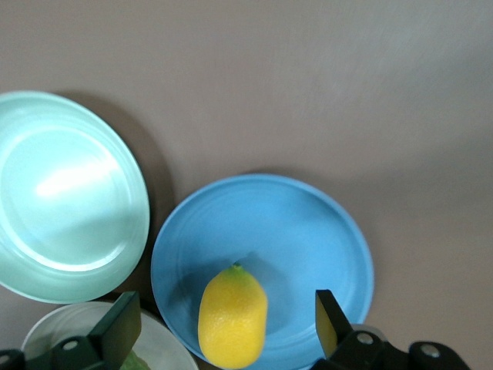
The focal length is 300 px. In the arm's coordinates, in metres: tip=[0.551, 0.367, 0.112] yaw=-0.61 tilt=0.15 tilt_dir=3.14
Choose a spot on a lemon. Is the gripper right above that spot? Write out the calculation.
Lemon: pixel (233, 317)
Where the gripper would land: (249, 230)
Offset right in the picture: about -0.006 m
Offset up in the picture: about -0.048 m
Picture right, in the arm's axes = (cos(yaw), sin(yaw)) = (cos(-0.61), sin(-0.61)) = (0.820, -0.573)
Picture up, in the arm's axes = (-sin(yaw), cos(yaw)) = (0.573, 0.820)
Move = offset right * picture right + offset up * picture up = -0.006 * (0.820, -0.573) + (-0.048) * (0.573, 0.820) = (-0.032, -0.036) m
Goal = tip + move = (0.551, 0.367) + (-0.032, -0.036) = (0.519, 0.331) m
Length of the move = sqrt((-0.032)^2 + (-0.036)^2) = 0.048 m
Lined up (within 0.02 m)? 0.048 >= 0.02, so no
